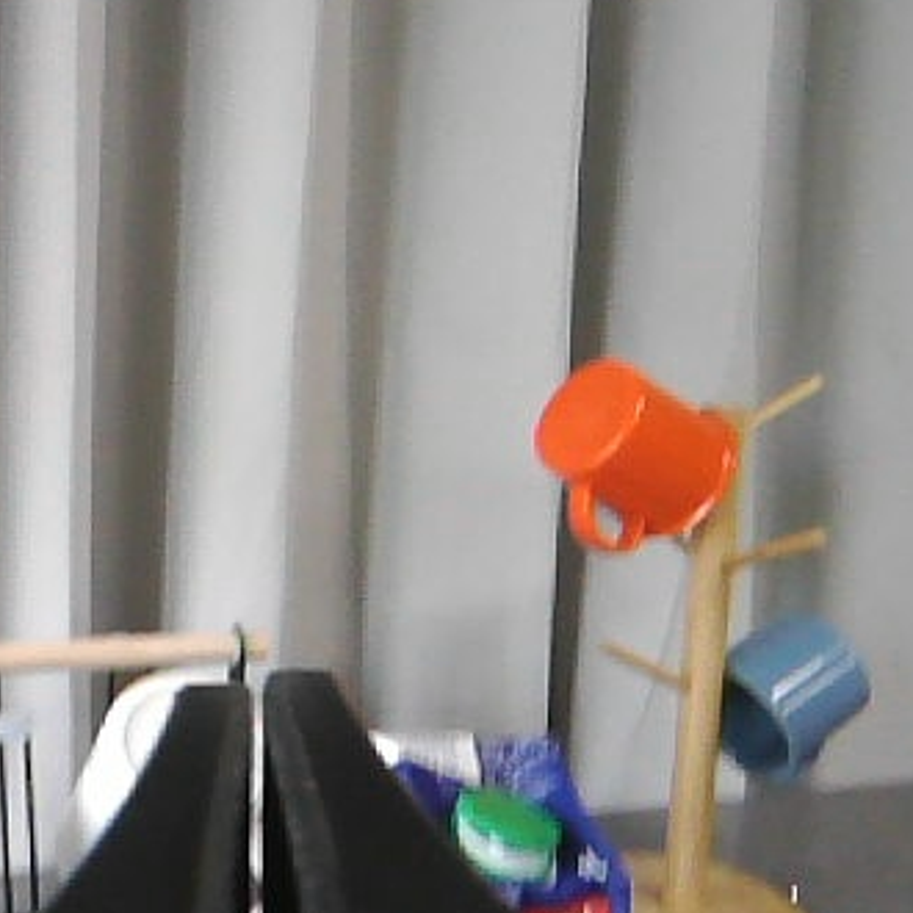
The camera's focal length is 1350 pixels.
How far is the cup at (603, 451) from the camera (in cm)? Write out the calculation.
Real span ≈ 9.1 cm
Edge pixels: (540, 416), (709, 511)
Span in pixels = sqrt((709 - 540)^2 + (511 - 416)^2) = 194 px
Depth = focal length * real span / span in pixels = 1350 * 9.1 / 194 = 63.3 cm
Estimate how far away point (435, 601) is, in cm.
82.8
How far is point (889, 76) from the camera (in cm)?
87.0
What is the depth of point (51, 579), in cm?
72.9
